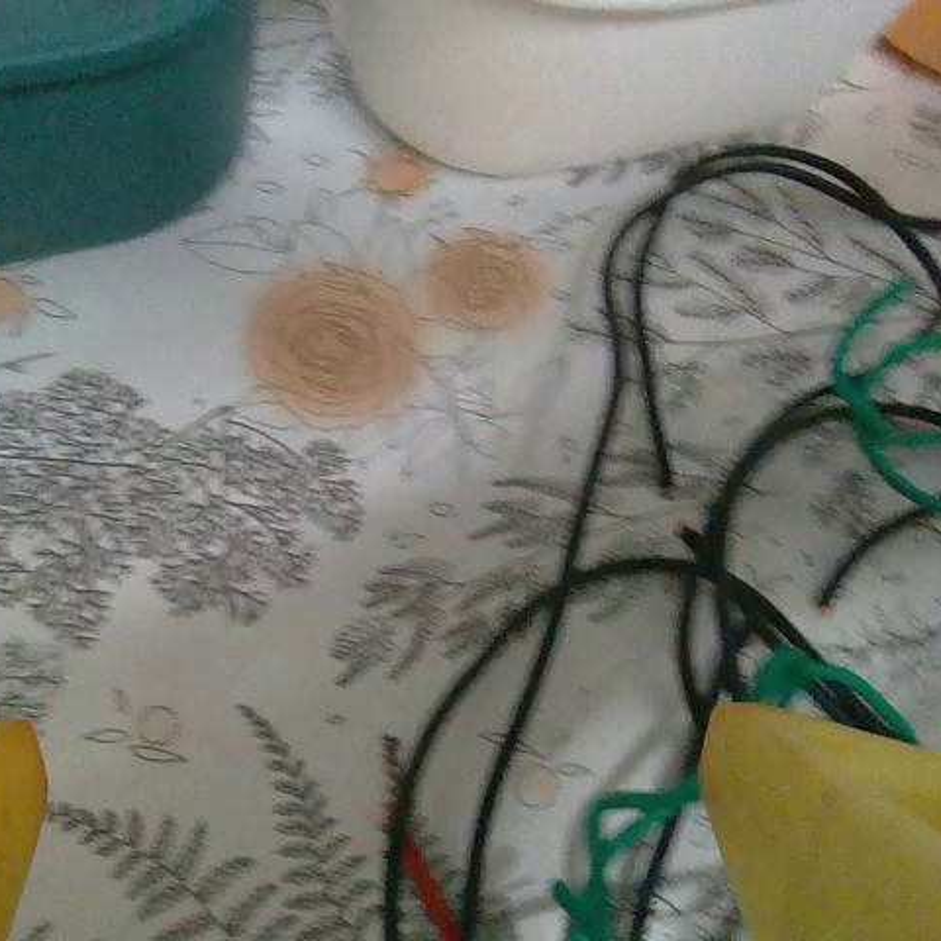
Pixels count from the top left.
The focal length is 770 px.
[request] Work out how far left or right the white bin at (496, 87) is from the claw.
[reply] About 2.8 cm right, I think.
[request] How far to go forward till I'm level with the white bin?
[reply] Looks like 11.3 cm.
